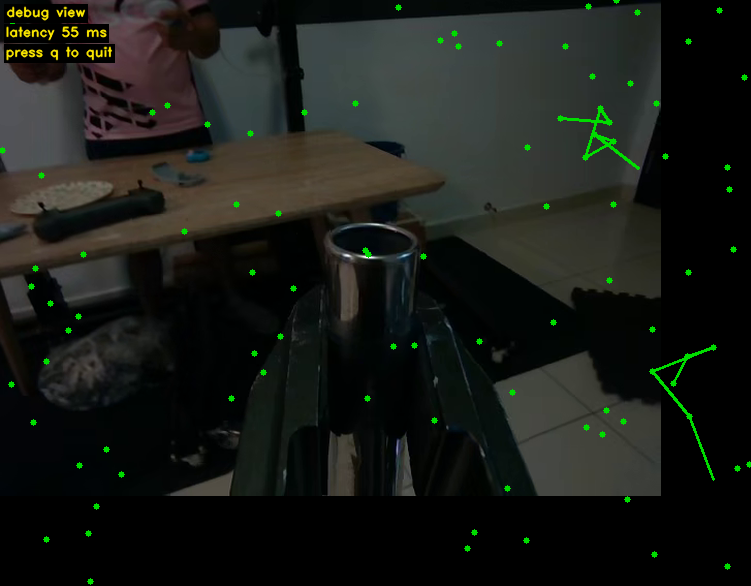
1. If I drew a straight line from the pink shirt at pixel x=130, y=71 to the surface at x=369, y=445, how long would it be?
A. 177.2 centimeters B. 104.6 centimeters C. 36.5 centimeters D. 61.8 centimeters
B. 104.6 centimeters
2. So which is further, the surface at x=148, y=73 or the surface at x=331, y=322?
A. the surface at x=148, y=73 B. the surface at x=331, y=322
A. the surface at x=148, y=73
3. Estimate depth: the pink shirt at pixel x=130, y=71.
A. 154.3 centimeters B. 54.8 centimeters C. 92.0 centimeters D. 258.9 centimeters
C. 92.0 centimeters
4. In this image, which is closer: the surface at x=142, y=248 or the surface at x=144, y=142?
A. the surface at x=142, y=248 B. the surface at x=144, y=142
A. the surface at x=142, y=248
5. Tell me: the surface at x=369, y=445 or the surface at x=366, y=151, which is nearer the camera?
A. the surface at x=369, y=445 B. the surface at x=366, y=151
A. the surface at x=369, y=445
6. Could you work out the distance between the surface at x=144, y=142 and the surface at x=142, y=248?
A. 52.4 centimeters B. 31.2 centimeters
A. 52.4 centimeters
